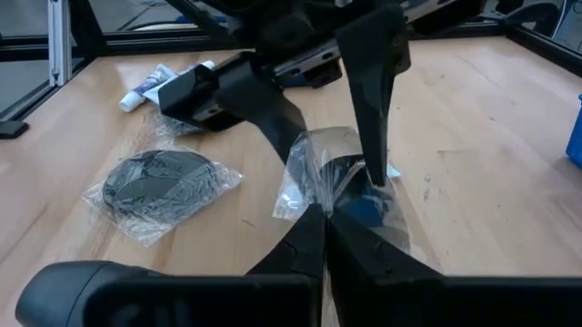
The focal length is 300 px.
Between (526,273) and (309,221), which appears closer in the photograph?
(309,221)

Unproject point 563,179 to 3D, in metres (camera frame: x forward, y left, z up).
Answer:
(0.251, -0.232, -0.012)

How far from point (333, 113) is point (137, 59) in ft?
1.158

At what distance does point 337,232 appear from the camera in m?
0.082

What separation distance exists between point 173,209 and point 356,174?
0.529 feet

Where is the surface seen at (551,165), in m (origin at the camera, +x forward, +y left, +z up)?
(0.264, -0.234, 0.000)

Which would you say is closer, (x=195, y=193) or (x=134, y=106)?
(x=195, y=193)

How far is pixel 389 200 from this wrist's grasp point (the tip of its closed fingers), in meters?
0.050

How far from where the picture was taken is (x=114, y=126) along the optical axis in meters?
0.333

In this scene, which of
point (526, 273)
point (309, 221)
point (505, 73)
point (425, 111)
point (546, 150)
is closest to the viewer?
point (309, 221)

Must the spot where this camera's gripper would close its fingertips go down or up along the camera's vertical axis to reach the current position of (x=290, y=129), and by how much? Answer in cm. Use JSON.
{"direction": "up", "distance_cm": 3.8}

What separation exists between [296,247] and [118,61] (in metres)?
0.531

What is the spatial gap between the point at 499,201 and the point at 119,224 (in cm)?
29.9

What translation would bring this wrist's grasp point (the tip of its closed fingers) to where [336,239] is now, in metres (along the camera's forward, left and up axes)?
(-0.027, -0.002, -0.002)

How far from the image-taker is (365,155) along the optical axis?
13.8 centimetres

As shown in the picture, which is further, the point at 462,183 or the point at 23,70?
the point at 23,70

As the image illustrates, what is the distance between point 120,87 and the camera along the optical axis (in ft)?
1.335

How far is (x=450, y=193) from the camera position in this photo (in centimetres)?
24.1

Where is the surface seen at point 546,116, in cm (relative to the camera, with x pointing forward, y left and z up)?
(32.5, -28.3, 5.4)

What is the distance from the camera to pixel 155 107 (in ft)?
1.187

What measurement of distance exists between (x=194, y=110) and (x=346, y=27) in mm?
106

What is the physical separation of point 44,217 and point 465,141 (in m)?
0.382

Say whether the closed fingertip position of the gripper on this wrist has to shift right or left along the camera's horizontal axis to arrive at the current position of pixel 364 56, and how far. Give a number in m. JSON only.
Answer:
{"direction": "right", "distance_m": 0.022}

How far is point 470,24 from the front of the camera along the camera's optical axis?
20.69 inches

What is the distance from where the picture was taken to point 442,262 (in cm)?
19.5

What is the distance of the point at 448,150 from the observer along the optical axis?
0.935 feet

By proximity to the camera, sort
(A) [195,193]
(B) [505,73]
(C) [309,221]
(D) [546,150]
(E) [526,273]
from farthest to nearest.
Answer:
(B) [505,73] → (D) [546,150] → (A) [195,193] → (E) [526,273] → (C) [309,221]
